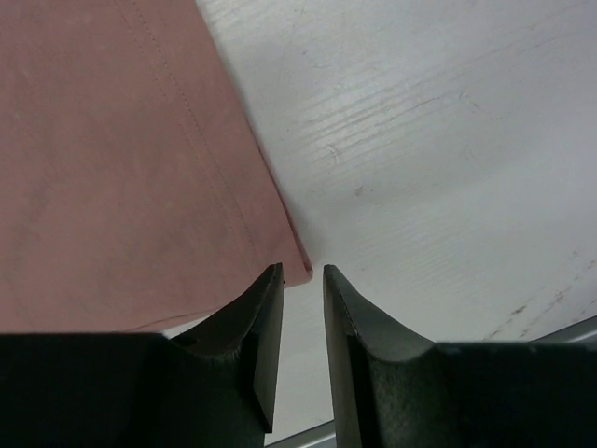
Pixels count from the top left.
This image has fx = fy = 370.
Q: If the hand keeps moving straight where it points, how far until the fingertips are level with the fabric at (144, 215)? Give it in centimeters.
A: That'd be 3.0 centimeters.
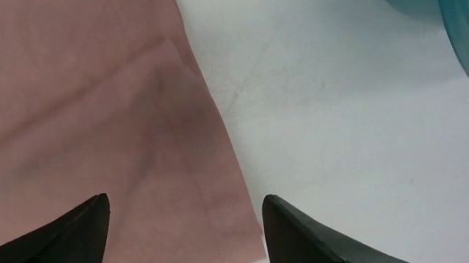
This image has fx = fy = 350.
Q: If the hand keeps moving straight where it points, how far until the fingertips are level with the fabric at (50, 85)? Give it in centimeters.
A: That'd be 5.2 centimeters.
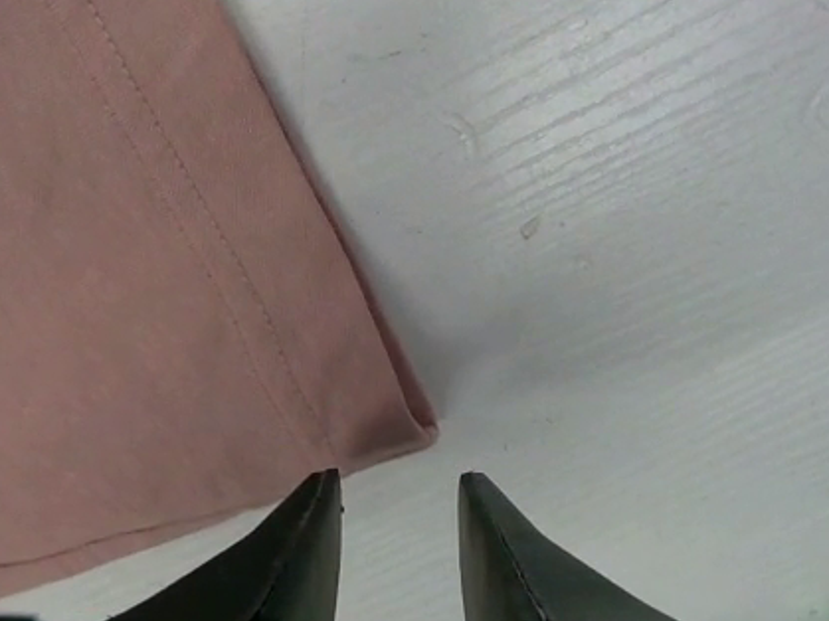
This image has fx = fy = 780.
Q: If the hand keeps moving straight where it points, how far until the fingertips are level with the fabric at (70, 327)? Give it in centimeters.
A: That'd be 3.0 centimeters.
